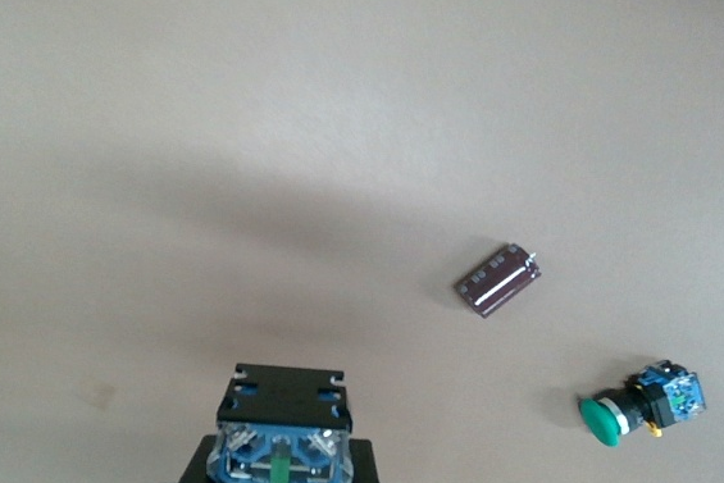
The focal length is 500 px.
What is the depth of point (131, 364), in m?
0.38
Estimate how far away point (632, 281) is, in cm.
36.8
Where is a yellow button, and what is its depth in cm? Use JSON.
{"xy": [282, 456], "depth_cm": 12.8}
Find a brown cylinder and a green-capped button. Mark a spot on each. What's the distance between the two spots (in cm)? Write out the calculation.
Brown cylinder: at (497, 279), depth ≈ 34.3 cm
Green-capped button: at (641, 404), depth ≈ 36.8 cm
Gap in the image plane ≈ 15.0 cm
Depth gap = 36.8 - 34.3 = 2.5 cm
Straight-line distance = √(gap in the image plane² + depth gap²) = √(15.0² + 2.5²) = 15.2 cm
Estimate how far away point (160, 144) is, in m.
0.34
